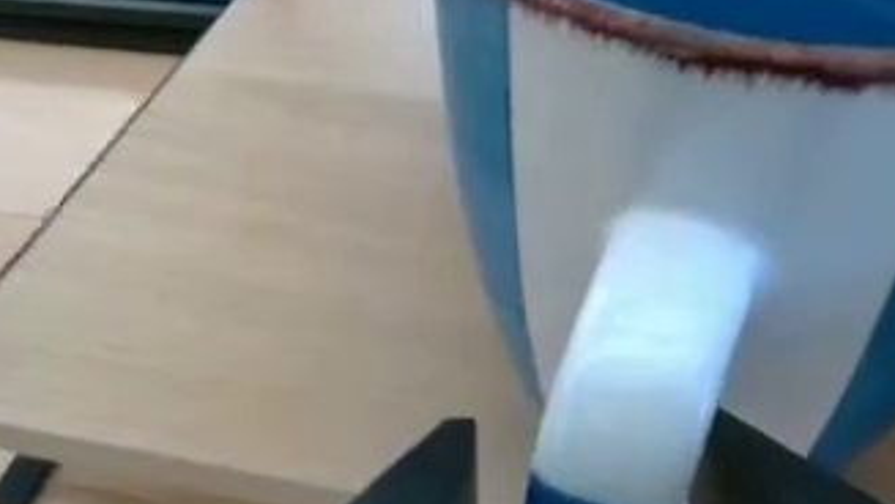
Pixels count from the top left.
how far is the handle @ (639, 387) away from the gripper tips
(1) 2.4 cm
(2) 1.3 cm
1
